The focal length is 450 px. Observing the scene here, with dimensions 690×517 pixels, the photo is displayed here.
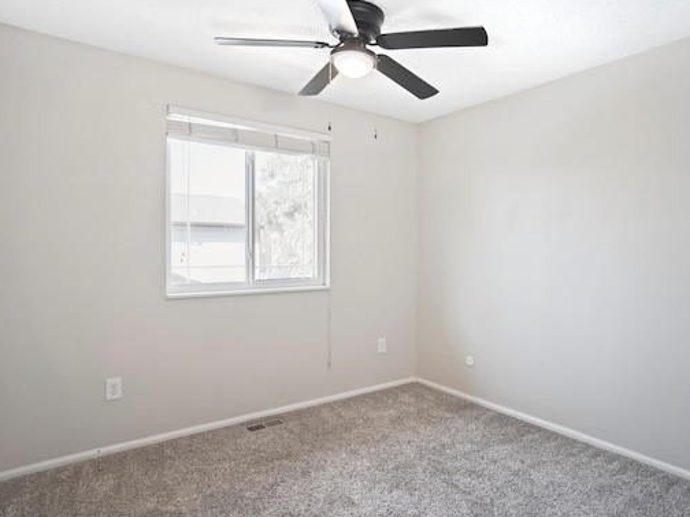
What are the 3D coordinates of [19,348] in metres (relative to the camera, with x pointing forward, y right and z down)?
(2.53, -1.71, 0.47)

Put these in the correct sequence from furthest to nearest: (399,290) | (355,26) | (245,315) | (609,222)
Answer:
(399,290) > (245,315) > (609,222) > (355,26)

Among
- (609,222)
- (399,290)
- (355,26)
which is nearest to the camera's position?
(355,26)

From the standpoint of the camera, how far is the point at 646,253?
2.48 meters

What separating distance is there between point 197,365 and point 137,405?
1.32 ft

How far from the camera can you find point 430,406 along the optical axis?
346 cm

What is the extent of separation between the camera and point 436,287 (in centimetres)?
393

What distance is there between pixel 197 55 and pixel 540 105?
7.42 ft

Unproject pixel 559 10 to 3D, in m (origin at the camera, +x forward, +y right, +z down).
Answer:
(2.08, 1.03, -1.20)

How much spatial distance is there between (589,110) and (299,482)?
9.14ft

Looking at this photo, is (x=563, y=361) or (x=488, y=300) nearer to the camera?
(x=563, y=361)

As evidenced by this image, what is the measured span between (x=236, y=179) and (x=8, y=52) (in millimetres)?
1373

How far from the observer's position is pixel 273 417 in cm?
329

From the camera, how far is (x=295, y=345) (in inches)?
137

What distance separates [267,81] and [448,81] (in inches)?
49.0

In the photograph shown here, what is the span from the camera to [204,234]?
10.4 ft

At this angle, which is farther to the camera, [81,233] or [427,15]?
[81,233]

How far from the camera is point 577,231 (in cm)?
284

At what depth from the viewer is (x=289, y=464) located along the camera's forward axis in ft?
8.51

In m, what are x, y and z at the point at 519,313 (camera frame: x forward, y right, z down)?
(3.22, 1.27, 0.40)

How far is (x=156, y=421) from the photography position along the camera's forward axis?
9.60 ft

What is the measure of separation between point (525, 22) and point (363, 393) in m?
2.91

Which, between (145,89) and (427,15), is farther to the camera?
(145,89)
